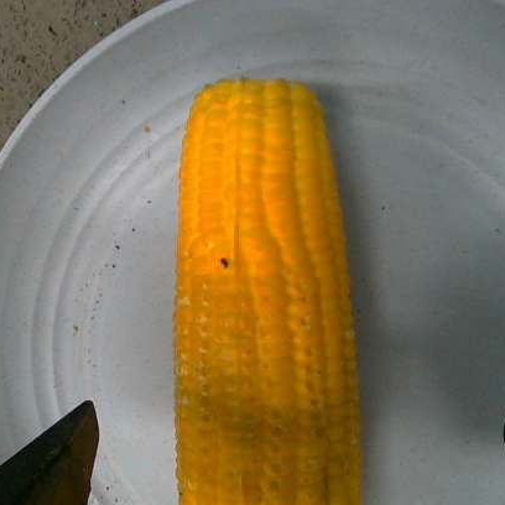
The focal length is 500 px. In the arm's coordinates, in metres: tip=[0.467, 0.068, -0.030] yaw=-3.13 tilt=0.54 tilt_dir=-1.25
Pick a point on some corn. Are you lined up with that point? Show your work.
Corn: pixel (266, 390)
Where the gripper would land: (295, 401)
Gap right in the picture ~ -0.007 m
Gap up in the picture ~ 0.002 m
Picture right, in the arm's axes = (cos(yaw), sin(yaw)) = (cos(-3.13), sin(-3.13)) = (-1.000, -0.012)
Picture up, in the arm's axes = (-sin(yaw), cos(yaw)) = (0.012, -1.000)
Move = gap right * picture right + gap up * picture up = -0.007 * (-1.000, -0.012) + 0.002 * (0.012, -1.000) = (0.007, -0.002) m
Target = tip + move = (0.467, 0.068) + (0.007, -0.002) = (0.474, 0.066) m
Distance to move = sqrt(0.007**2 + (-0.002)**2) = 0.007 m
Lined up (within 0.02 m)? 0.007 < 0.02, so yes
